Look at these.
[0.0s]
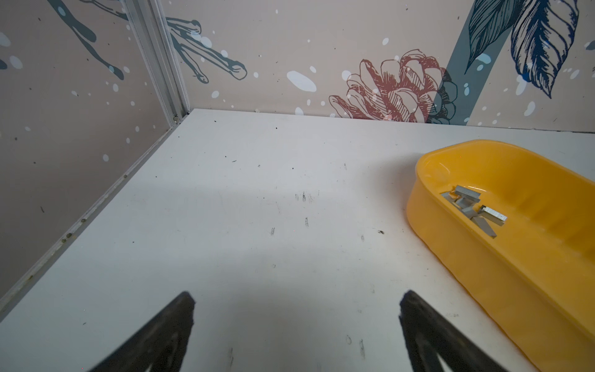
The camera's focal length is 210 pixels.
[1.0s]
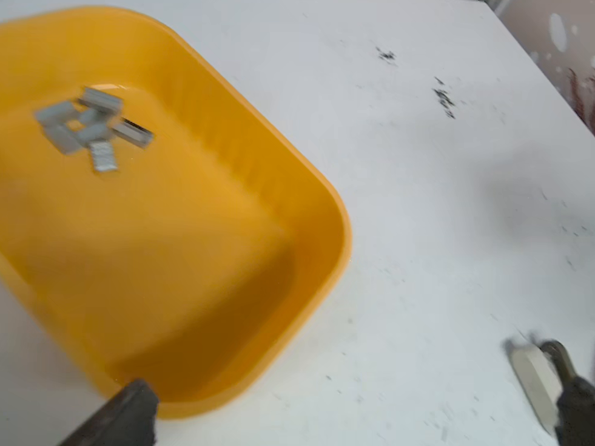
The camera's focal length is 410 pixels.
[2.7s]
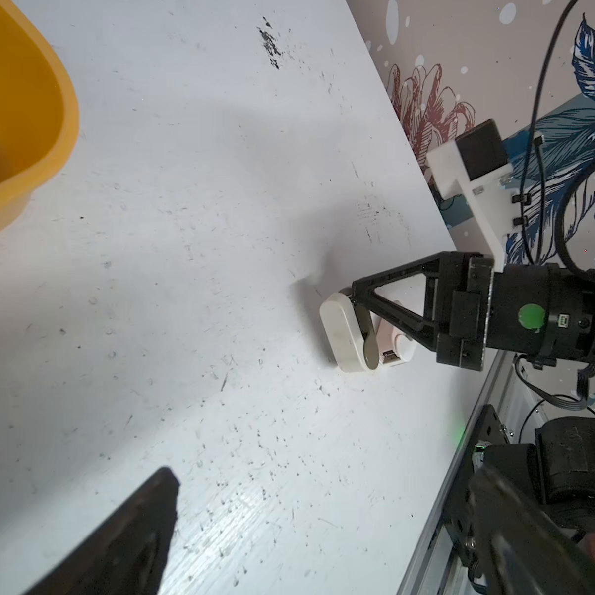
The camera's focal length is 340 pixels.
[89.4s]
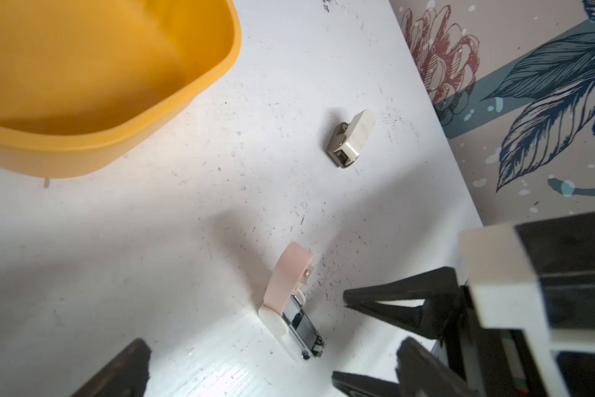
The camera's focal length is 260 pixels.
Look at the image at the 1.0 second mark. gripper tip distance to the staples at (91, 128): 28.6cm
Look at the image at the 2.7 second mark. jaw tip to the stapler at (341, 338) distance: 18.2cm
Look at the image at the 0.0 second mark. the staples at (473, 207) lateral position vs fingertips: Right: 22.3cm
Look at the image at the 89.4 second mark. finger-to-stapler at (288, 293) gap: 6.3cm
